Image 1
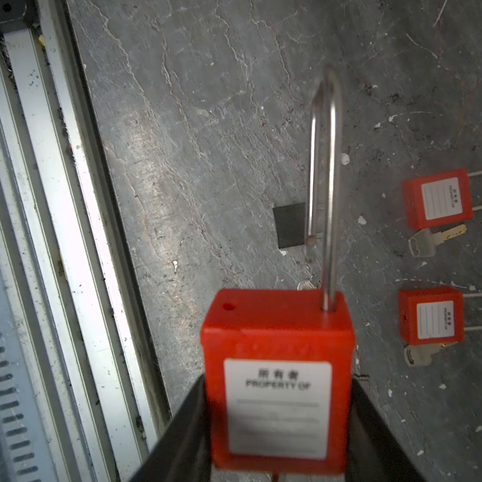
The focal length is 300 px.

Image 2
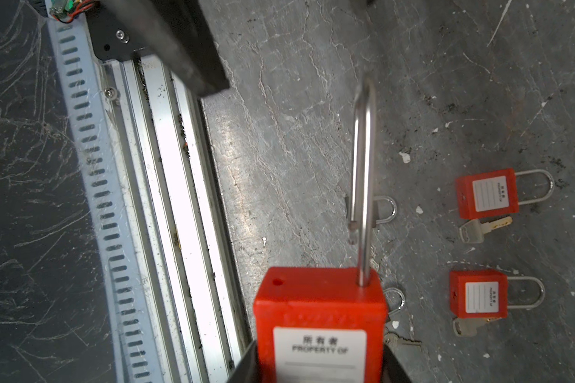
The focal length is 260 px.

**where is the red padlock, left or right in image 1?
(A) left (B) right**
(B)

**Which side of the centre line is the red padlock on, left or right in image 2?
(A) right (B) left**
(A)

